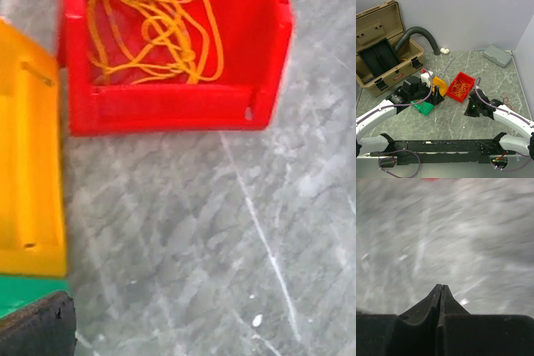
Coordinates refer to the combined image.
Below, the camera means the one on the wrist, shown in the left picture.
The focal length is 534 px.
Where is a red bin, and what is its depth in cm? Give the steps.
Location: (165, 106)
Edge pixels: (60, 40), (291, 37)
Apparent size = √((291 − 60)² + (40 − 37)²) = 231 px
Physical size ≈ 12.3 cm
Depth = focal length × physical size / apparent size = 534 × 12.3 / 231 = 28.4 cm
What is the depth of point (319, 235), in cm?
36.9
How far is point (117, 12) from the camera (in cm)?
33.1
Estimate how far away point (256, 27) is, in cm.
31.3
